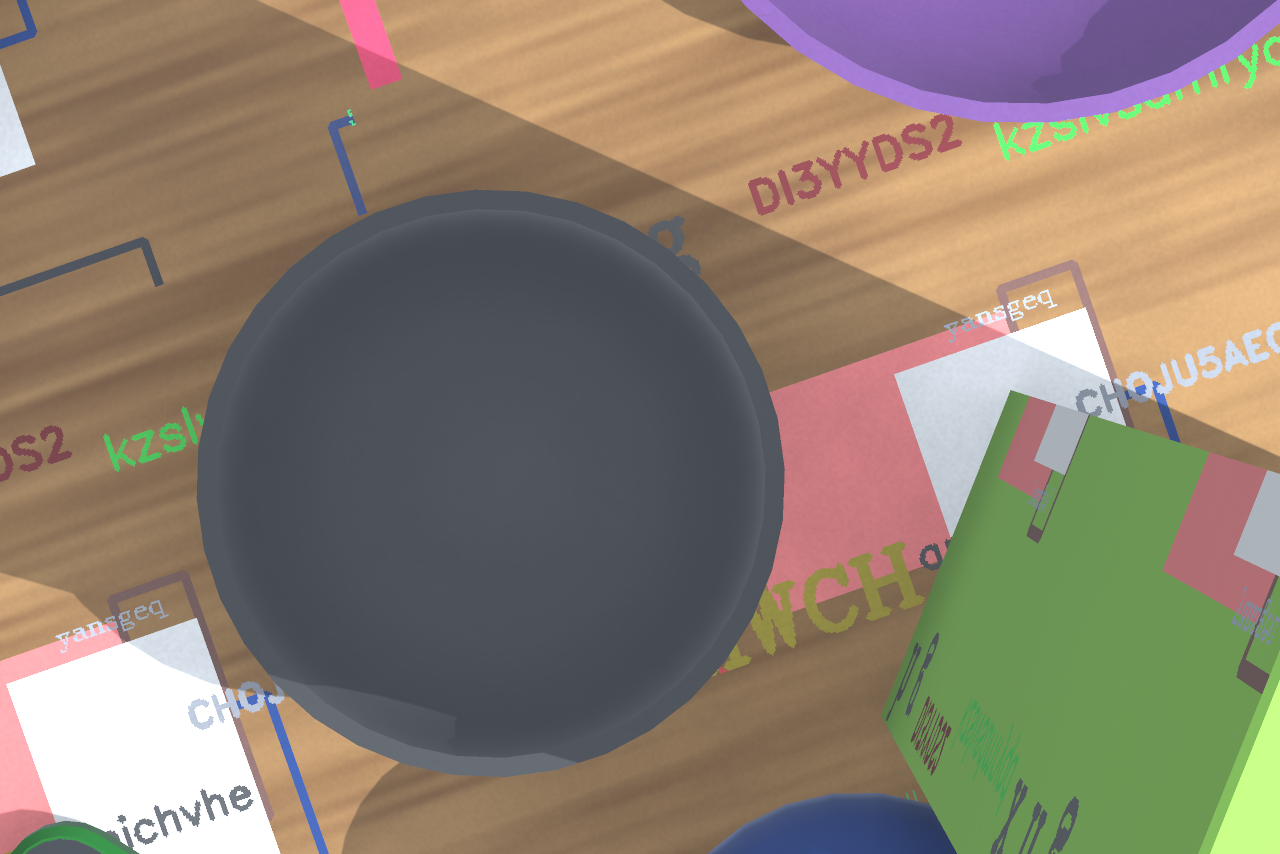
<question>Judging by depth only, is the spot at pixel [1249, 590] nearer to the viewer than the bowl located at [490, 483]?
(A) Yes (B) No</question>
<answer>(A) Yes</answer>
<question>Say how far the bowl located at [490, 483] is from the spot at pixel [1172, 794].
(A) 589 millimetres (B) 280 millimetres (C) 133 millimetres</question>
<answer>(B) 280 millimetres</answer>
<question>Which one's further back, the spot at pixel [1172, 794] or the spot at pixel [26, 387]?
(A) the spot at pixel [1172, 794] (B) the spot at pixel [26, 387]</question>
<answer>(B) the spot at pixel [26, 387]</answer>
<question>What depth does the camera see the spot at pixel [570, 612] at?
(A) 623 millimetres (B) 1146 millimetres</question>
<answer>(A) 623 millimetres</answer>
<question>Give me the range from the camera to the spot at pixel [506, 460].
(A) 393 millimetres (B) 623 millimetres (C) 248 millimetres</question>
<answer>(B) 623 millimetres</answer>
